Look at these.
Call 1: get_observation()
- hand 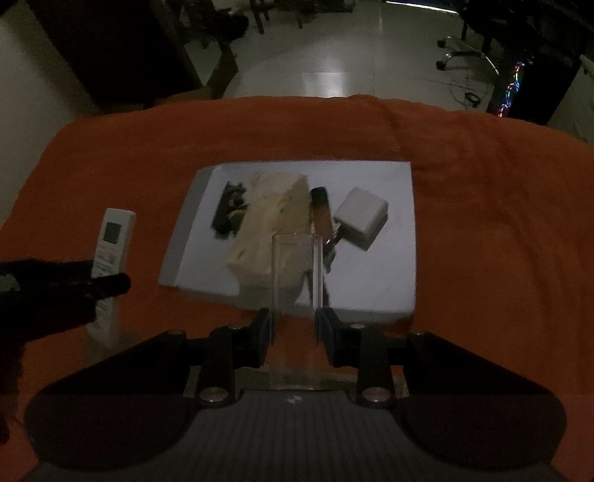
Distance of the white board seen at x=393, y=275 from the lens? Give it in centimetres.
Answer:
35.6 cm
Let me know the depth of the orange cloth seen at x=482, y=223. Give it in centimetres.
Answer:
38.1 cm
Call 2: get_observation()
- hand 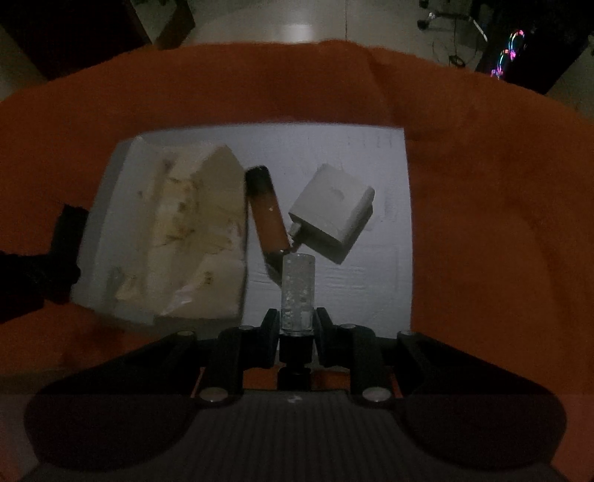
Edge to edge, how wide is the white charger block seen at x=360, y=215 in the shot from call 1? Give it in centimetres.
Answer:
6.7 cm
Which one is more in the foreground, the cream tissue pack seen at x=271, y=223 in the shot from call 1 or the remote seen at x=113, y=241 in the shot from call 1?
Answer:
The remote
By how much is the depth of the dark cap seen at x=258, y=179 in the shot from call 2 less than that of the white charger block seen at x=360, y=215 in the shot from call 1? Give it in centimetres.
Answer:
10.5 cm
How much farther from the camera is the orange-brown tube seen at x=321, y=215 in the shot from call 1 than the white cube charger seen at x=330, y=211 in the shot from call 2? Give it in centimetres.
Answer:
14.6 cm
